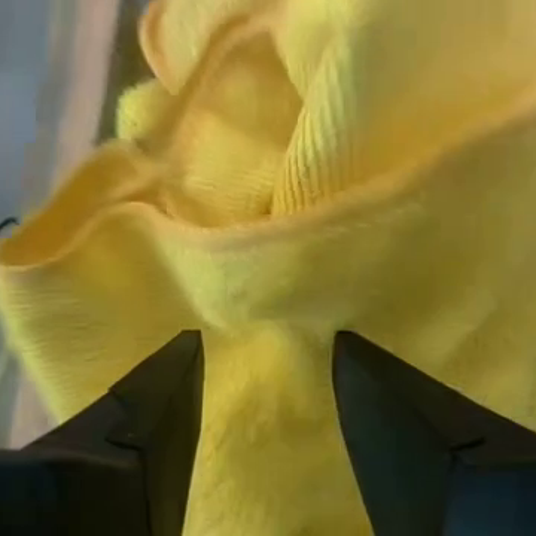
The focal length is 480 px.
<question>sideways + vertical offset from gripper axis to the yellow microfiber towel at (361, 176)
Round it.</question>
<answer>0.02 metres right; 0.04 metres up</answer>
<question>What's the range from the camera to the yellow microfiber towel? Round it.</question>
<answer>about 0.11 metres</answer>
